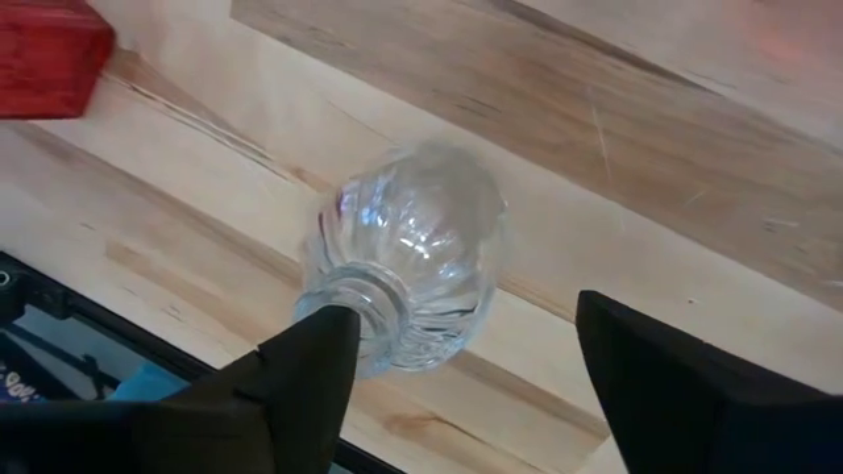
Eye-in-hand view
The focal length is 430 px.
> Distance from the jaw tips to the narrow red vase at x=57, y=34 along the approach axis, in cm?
8.2 cm
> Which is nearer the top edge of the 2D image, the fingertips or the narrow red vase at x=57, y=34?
the narrow red vase at x=57, y=34
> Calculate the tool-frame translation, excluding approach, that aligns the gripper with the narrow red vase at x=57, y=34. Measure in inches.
6.0 in left; 2.8 in up
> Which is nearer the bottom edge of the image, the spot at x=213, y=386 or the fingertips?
the spot at x=213, y=386
